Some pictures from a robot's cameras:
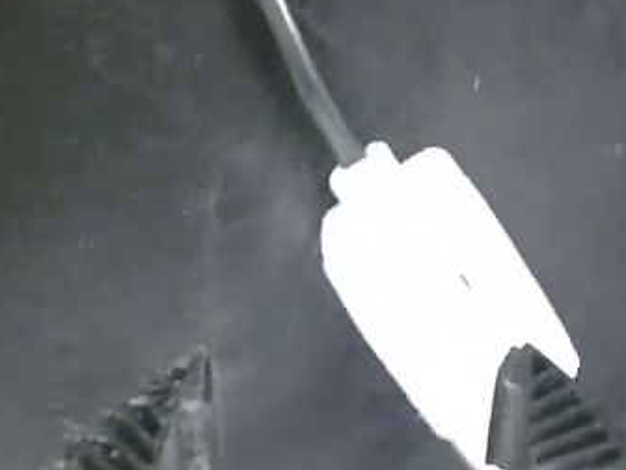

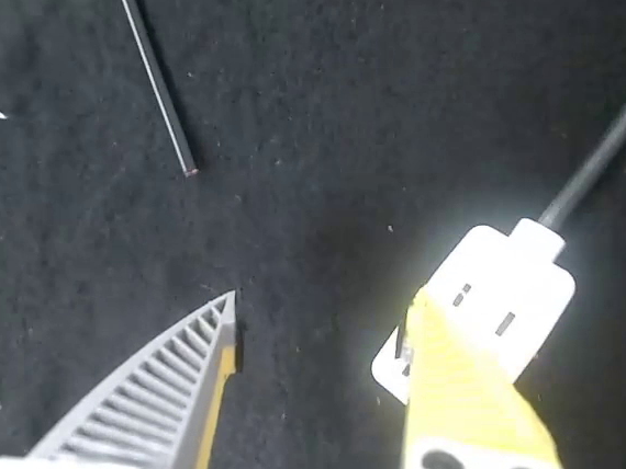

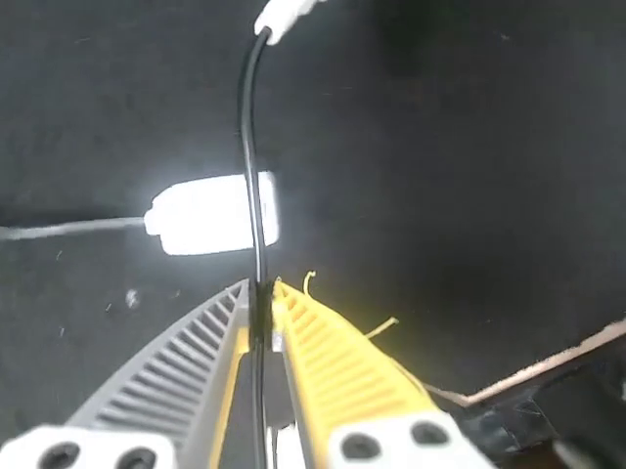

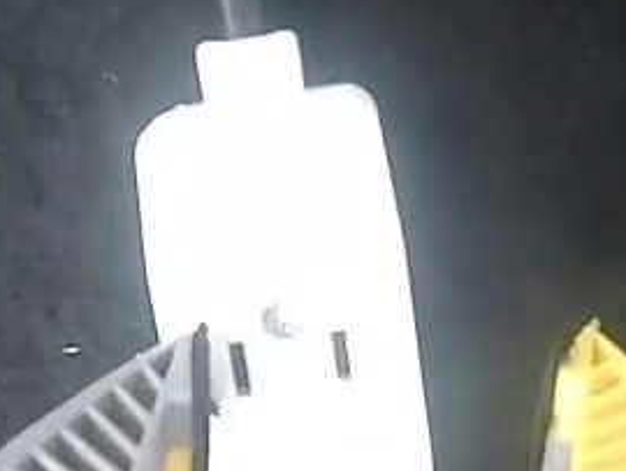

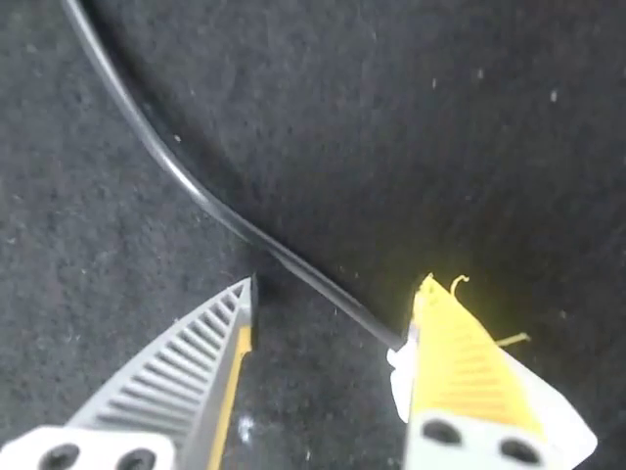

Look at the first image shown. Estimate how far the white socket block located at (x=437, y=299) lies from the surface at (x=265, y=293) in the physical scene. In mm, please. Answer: ~34 mm
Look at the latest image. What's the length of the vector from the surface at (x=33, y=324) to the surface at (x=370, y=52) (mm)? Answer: ~117 mm
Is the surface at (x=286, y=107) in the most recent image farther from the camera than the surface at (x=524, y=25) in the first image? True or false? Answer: false
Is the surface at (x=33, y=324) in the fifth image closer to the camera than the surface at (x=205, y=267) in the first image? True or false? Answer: true
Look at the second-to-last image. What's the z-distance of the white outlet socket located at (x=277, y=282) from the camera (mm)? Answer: ~126 mm
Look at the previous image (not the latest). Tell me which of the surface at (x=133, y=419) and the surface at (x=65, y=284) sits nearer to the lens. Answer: the surface at (x=133, y=419)
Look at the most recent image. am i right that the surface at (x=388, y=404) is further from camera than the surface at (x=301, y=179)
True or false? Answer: true
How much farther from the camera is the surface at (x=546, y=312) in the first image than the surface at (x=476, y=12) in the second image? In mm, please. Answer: 29 mm
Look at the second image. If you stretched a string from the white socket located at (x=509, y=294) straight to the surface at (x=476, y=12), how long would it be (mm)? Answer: ~80 mm
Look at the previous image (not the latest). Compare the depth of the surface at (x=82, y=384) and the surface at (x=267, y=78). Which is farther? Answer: the surface at (x=82, y=384)
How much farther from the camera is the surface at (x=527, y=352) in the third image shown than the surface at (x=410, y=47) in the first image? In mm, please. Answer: 76 mm
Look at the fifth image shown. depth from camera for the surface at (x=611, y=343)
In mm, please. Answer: ~130 mm
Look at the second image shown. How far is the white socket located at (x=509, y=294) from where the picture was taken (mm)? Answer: ~137 mm
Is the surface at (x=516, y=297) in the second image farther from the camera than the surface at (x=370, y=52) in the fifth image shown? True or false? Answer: true
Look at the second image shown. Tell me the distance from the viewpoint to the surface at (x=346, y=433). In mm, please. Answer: ~157 mm
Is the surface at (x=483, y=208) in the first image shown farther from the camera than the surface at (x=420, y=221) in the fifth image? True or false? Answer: true
